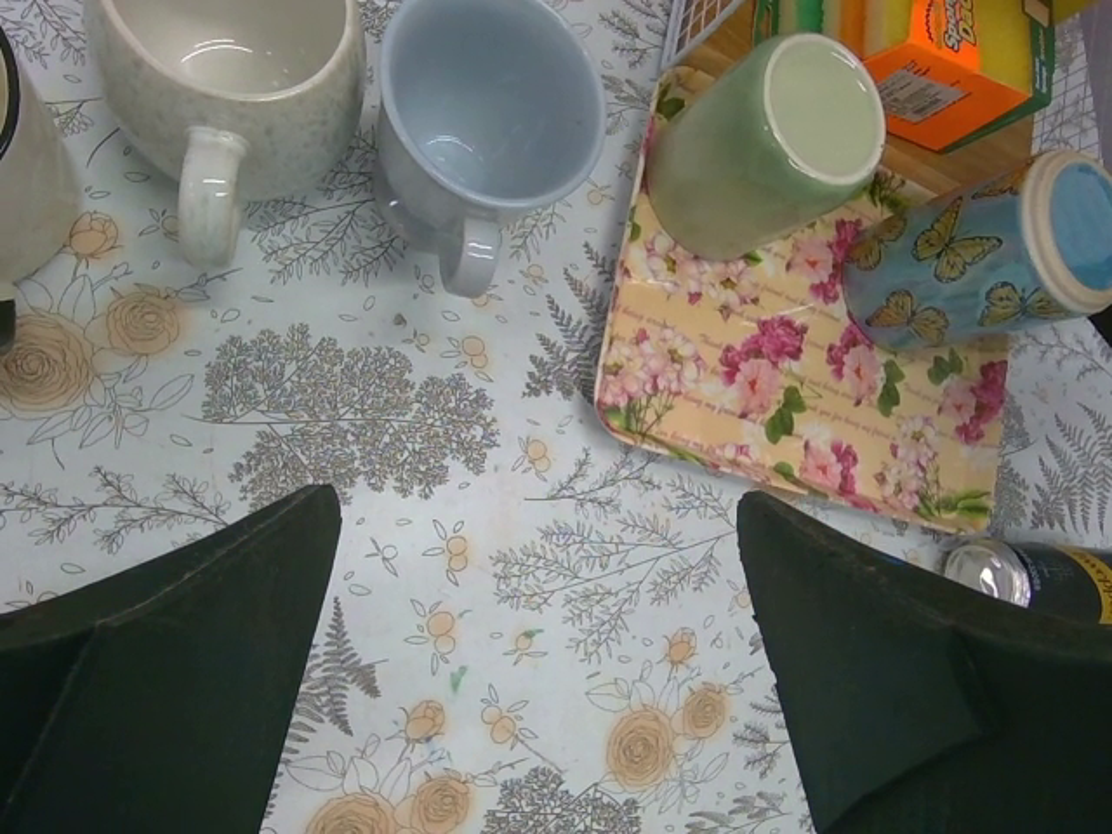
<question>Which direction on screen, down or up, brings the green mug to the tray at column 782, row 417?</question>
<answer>Down.</answer>
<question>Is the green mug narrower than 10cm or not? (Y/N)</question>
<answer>Y.</answer>
